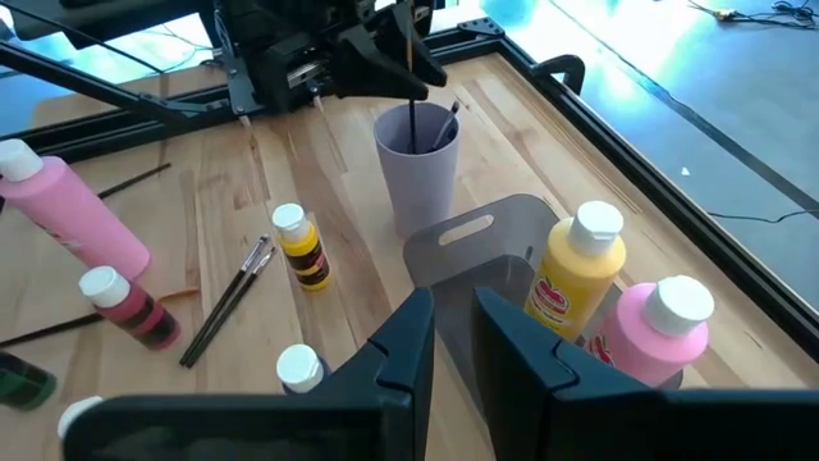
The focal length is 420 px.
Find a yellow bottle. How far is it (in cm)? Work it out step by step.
Location: (584, 256)
Edge pixels: (547, 247), (610, 285)
Apparent span = √((610 − 547)² + (285 − 247)²) = 74 px
True span ≈ 4.7 cm
Distance = focal length × true span ÷ apparent span = 420 × 4.7 ÷ 74 = 26.7 cm
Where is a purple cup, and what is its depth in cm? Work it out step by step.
Location: (419, 173)
Edge pixels: (384, 176), (455, 159)
Apparent span = √((455 − 384)² + (176 − 159)²) = 73 px
True span ≈ 6.5 cm
Distance = focal length × true span ÷ apparent span = 420 × 6.5 ÷ 73 = 37.4 cm
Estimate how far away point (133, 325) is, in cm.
34.4
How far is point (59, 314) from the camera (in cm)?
40.7
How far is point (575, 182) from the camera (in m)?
0.491
